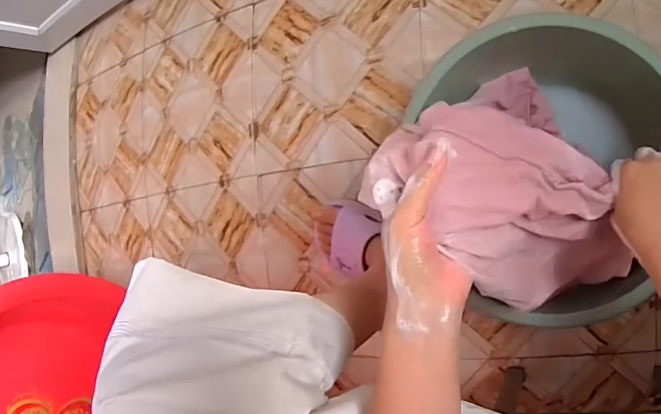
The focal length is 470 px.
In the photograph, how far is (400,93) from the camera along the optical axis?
0.65m

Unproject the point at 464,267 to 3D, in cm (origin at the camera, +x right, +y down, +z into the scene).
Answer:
(9.8, 4.4, 33.0)

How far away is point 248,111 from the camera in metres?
0.79

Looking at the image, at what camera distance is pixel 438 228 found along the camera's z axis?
33.4 centimetres

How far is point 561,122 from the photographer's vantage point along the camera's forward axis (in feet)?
1.84

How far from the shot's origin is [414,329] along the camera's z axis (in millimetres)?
316

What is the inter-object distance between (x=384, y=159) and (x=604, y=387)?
1.547 ft

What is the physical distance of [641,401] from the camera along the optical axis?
50.6 centimetres

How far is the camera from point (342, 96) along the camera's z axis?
2.289 ft

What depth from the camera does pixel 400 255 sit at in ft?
1.04

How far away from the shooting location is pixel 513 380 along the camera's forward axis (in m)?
0.59

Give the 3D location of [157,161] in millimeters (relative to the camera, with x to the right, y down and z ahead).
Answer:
(-358, -94, 898)

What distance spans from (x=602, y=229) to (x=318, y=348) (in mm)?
303

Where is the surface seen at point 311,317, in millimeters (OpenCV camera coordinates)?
(-20, 98, 417)
